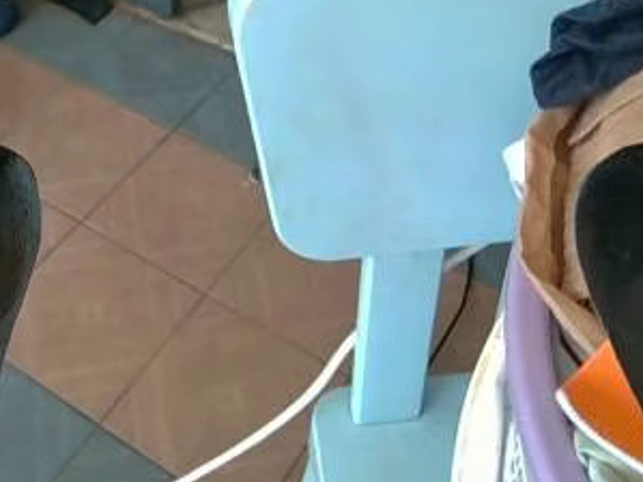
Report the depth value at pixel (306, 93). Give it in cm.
39.7cm.
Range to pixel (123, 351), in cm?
99.3cm.
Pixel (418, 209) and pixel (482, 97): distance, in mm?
75mm.
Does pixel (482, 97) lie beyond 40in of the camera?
No.
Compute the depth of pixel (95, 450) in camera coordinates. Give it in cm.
93.4cm.
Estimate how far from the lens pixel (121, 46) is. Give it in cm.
125.5cm.
